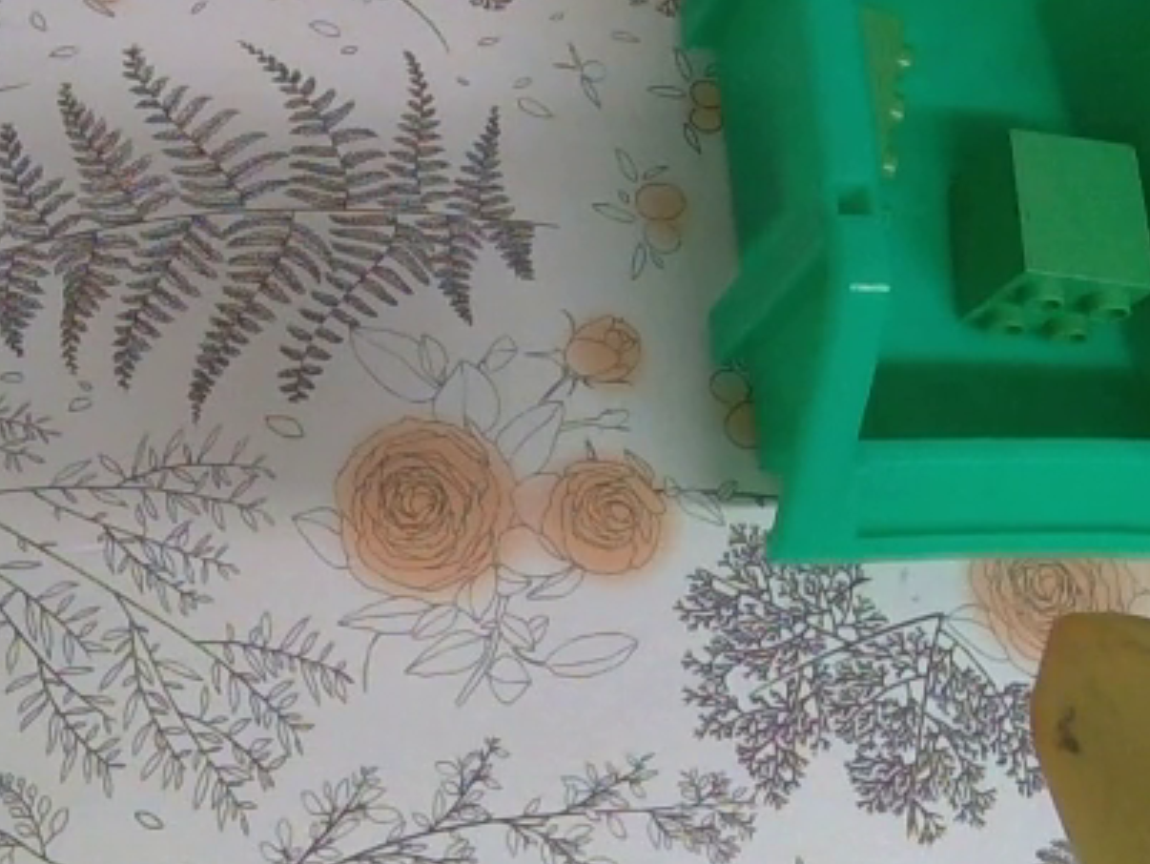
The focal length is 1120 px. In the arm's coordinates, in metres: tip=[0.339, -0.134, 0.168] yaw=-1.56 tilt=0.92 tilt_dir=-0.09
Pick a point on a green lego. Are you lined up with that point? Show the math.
Green lego: pixel (1082, 227)
Where the gripper would land if it went straight down: (380, 764)
Error right in the picture ≈ 0.159 m
Error up in the picture ≈ 0.112 m
Picture right, in the arm's axes = (cos(yaw), sin(yaw)) = (cos(-1.56), sin(-1.56)) = (0.011, -1.000)
Picture up, in the arm's axes = (-sin(yaw), cos(yaw)) = (1.000, 0.011)
Move = error right × picture right + error up × picture up = 0.159 × (0.011, -1.000) + 0.112 × (1.000, 0.011) = (0.114, -0.158) m
Goal = tip + move = (0.339, -0.134) + (0.114, -0.158) = (0.453, -0.292) m
Distance to move = √(0.114² + (-0.158)²) = 0.195 m
Lined up (within 0.02 m)? 0.195 ≥ 0.02, so no
